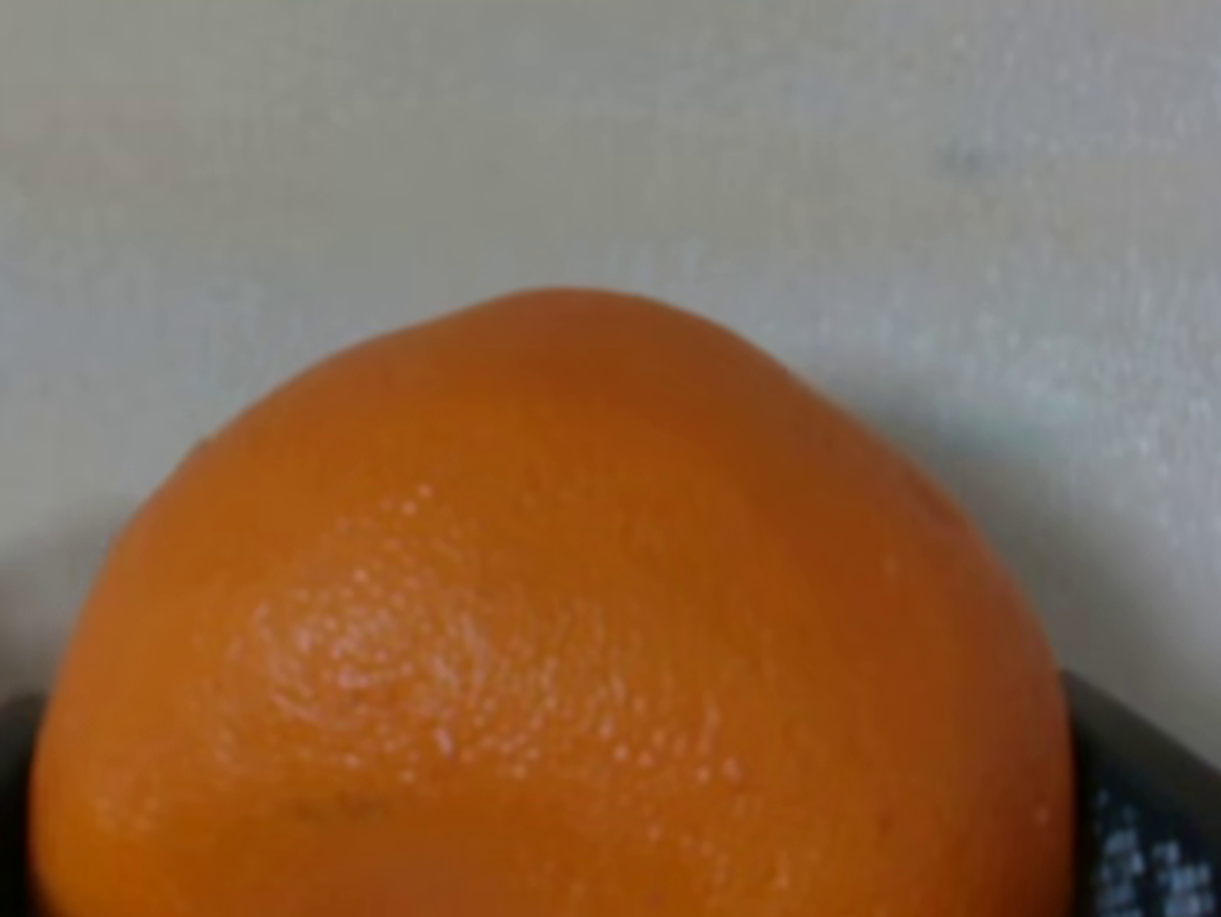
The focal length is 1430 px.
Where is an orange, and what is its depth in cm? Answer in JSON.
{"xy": [543, 656], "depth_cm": 8.0}
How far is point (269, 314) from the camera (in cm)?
16.5
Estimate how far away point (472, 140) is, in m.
0.17
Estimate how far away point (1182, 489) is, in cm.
16.5
